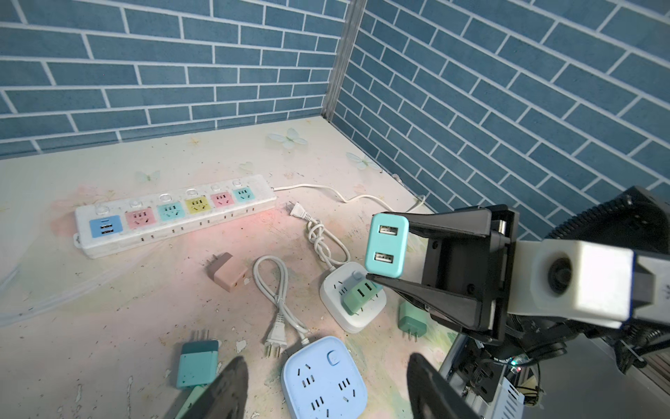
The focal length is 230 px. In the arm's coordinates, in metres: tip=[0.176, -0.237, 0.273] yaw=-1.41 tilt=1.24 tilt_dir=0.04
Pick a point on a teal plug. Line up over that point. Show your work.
Teal plug: at (386, 244)
Going straight down, the gripper lands: below the picture
Offset right in the picture ≈ 0.049 m
Offset up in the picture ≈ 0.075 m
Picture right, in the arm's axes = (cos(yaw), sin(yaw)) = (cos(-1.41), sin(-1.41)) = (0.160, -0.987)
Picture up, in the arm's axes = (-sin(yaw), cos(yaw)) = (0.987, 0.160)
Move = offset right × picture right + offset up × picture up = 0.049 × (0.160, -0.987) + 0.075 × (0.987, 0.160) = (0.082, -0.036) m
Target = tip + move = (0.176, -0.237) + (0.082, -0.036) = (0.258, -0.273) m
Distance to move = √(0.082² + (-0.036)²) = 0.090 m
Lined up before moving (within 0.02 m)? 0.090 ≥ 0.02, so no
